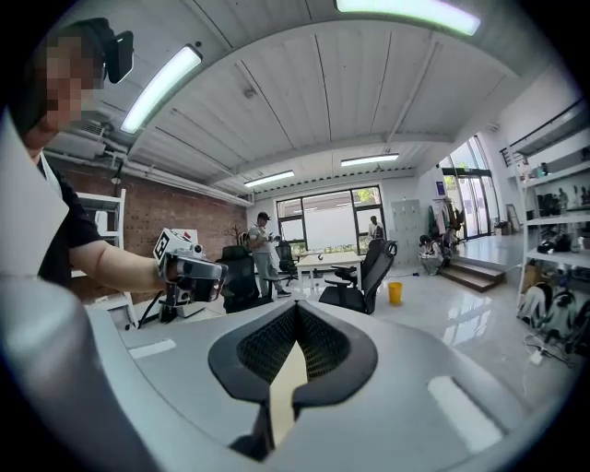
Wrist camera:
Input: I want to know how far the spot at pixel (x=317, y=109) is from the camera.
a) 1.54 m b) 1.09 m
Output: a
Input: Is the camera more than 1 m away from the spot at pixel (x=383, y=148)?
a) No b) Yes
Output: b
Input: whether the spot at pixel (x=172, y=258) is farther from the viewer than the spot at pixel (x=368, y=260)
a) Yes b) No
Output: b
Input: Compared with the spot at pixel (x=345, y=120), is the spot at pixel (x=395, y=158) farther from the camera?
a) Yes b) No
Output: a
